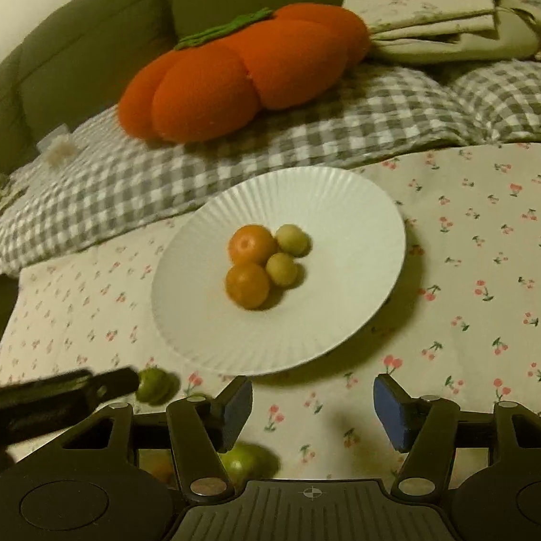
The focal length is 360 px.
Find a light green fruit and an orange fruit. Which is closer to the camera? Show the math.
Light green fruit: at (293, 242), depth ≈ 30.1 cm
Orange fruit: at (248, 283), depth ≈ 26.9 cm
Depths: 26.9 < 30.1
Closer to the camera: orange fruit
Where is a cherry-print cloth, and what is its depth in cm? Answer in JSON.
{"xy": [528, 296], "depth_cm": 23.6}
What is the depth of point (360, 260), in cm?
27.3
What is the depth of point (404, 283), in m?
0.274
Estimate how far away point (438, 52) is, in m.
0.410
